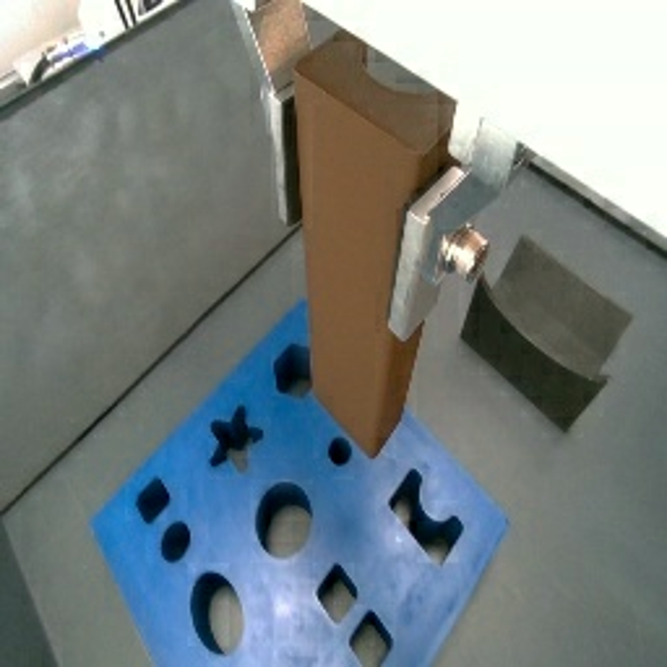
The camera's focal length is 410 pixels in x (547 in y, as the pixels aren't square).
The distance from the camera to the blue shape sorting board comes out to 30.0 cm.
